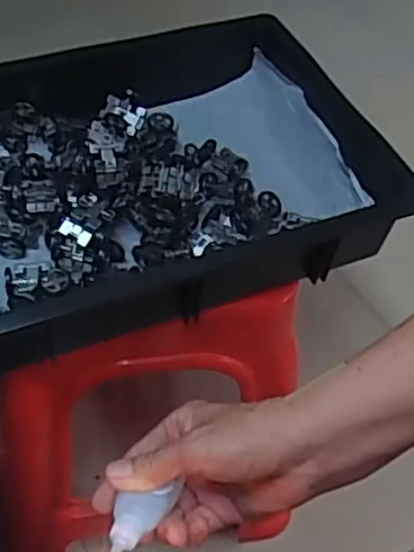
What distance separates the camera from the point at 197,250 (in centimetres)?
65.1

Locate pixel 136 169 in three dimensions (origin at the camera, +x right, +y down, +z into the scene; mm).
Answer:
(-66, -101, 658)

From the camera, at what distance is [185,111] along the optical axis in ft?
2.565

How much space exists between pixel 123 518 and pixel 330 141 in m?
0.434

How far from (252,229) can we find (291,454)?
0.958ft

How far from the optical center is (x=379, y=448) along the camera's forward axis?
40.2cm

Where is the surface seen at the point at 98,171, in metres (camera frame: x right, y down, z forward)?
(-0.101, -0.098, 0.645)

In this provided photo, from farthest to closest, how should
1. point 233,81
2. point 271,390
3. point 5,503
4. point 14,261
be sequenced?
point 5,503 → point 233,81 → point 271,390 → point 14,261

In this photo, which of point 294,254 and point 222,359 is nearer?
point 294,254

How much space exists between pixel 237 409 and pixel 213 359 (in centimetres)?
26.8

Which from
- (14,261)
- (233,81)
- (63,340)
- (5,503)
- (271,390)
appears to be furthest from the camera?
(5,503)

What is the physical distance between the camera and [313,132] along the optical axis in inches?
28.17

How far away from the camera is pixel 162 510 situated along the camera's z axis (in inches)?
16.61

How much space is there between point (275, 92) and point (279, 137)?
0.180 ft

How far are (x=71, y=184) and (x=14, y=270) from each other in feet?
0.334

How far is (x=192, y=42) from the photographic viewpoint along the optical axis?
0.736 meters

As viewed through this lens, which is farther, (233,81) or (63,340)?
(233,81)

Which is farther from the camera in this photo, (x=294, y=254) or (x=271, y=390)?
(x=271, y=390)

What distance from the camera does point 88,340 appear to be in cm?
57.6

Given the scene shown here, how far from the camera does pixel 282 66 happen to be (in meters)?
0.744

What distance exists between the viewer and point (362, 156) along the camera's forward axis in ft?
2.198

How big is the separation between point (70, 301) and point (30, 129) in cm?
27.4

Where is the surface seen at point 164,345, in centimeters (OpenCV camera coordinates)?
(-3.9, 6.4, 65.6)
